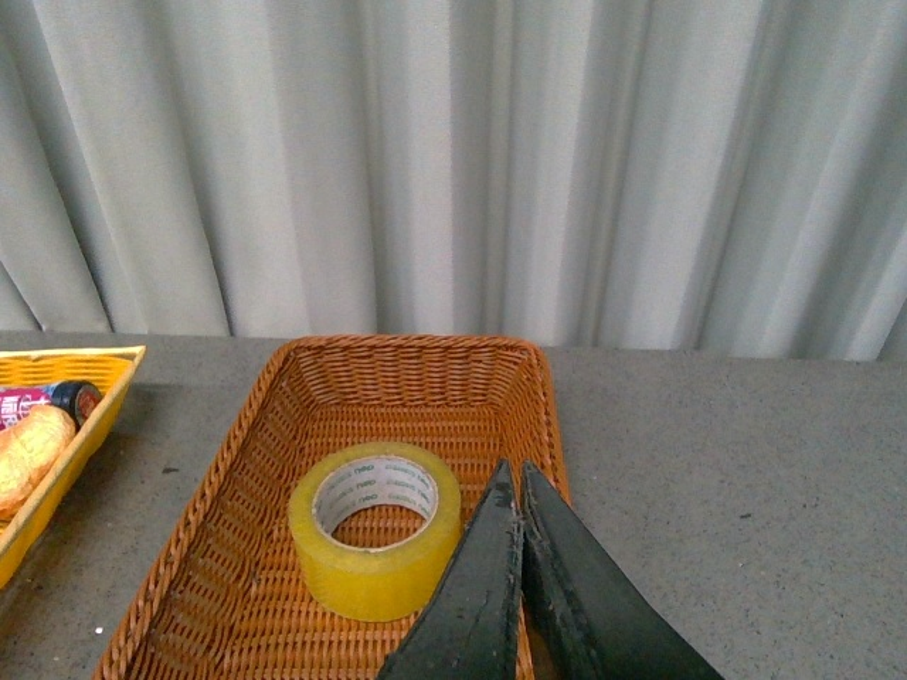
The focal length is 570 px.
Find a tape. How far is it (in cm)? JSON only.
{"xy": [366, 584], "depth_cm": 32.3}
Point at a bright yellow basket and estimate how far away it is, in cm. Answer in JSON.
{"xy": [108, 367], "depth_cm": 51.8}
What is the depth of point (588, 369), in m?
0.613
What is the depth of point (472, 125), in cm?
53.5
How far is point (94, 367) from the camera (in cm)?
51.8
